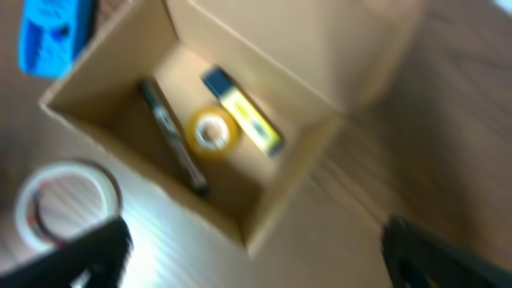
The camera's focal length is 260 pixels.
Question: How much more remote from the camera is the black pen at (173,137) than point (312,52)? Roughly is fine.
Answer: 7 cm

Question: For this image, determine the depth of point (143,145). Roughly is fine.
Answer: 29 cm

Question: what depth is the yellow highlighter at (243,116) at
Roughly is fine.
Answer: 29 cm

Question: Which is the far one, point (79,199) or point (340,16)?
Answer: point (79,199)

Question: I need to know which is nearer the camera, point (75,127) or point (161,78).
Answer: point (75,127)

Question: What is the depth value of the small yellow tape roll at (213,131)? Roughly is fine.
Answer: 30 cm

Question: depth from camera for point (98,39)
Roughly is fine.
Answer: 19 cm

